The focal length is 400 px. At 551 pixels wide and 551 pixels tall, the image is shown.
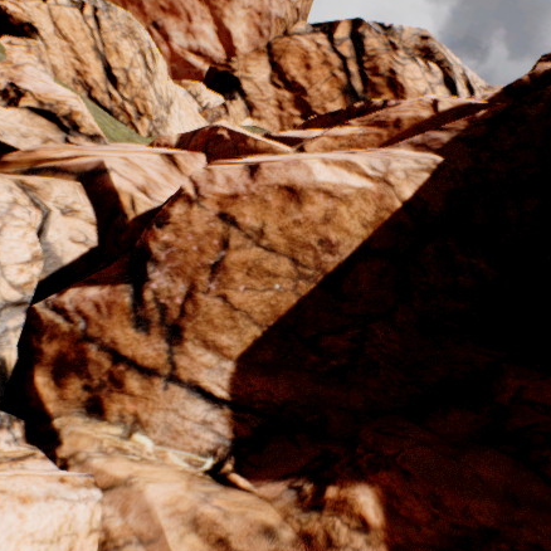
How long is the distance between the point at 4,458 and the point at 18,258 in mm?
3471

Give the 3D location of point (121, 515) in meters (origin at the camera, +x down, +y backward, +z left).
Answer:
(2.80, -4.60, 1.78)

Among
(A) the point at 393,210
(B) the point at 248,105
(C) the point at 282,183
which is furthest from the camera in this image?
(B) the point at 248,105

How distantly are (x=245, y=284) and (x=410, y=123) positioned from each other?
9.92m

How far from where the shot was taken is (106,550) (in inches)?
169

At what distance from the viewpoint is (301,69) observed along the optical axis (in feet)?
109

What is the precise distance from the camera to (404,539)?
417cm

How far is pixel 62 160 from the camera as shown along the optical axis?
1082 centimetres

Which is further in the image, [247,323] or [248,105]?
[248,105]

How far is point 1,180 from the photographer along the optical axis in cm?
832

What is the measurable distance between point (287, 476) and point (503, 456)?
2959 mm

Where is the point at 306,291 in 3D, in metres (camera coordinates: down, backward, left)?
(0.31, -7.37, -0.58)

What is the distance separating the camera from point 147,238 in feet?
23.4

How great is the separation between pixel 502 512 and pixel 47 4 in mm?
23737

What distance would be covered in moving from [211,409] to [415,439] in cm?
304

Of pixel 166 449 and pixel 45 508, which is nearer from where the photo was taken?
pixel 45 508

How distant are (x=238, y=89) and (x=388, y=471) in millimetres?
32073

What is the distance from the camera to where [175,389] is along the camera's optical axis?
632 cm

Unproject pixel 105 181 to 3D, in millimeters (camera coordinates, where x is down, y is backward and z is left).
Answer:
(-2207, -10138, 4064)

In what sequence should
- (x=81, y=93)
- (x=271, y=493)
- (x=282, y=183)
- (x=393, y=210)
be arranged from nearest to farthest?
(x=271, y=493)
(x=282, y=183)
(x=393, y=210)
(x=81, y=93)

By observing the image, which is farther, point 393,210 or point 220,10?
point 220,10

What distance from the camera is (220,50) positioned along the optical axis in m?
32.8

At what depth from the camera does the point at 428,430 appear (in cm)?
578
